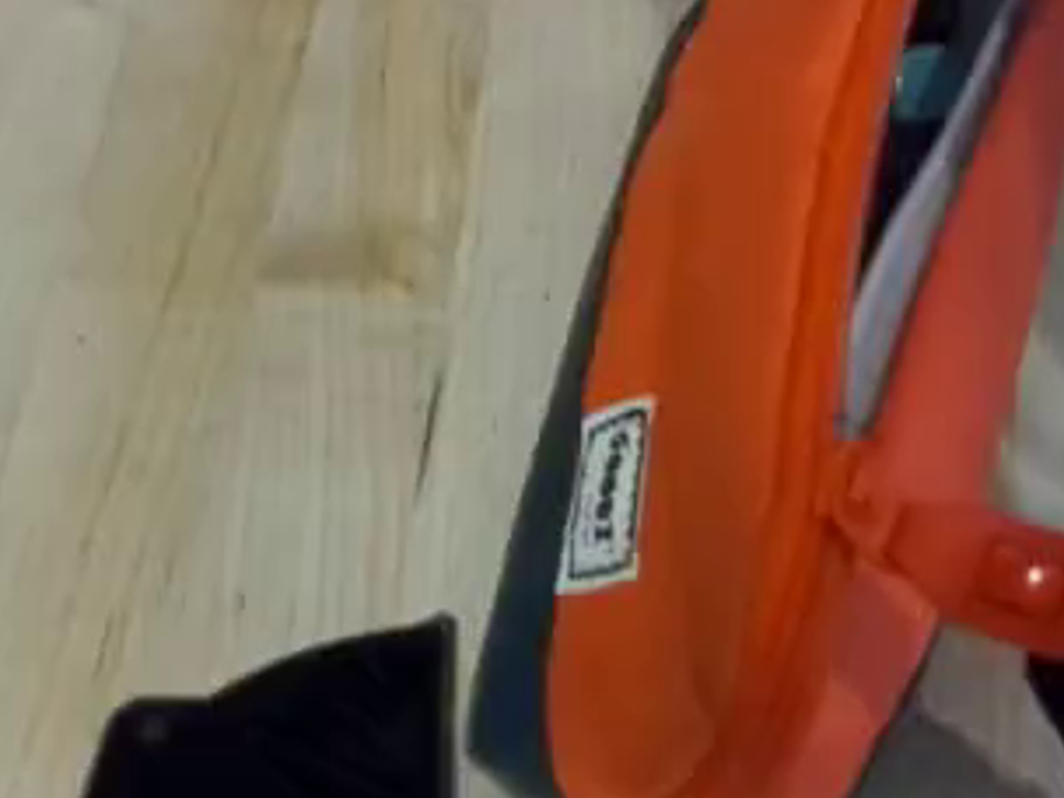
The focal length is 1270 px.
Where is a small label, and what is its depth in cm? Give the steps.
Position in the image: (610, 491)
Endpoints: (595, 588), (624, 401)
Apparent size = √((624 - 595)² + (588 - 401)²) = 189 px
Actual size ≈ 3.6 cm
Depth = focal length · actual size / apparent size = 1270 · 3.6 / 189 = 24.2 cm
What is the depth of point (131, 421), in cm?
28.8
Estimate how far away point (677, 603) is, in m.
0.210
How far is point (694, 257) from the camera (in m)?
0.235
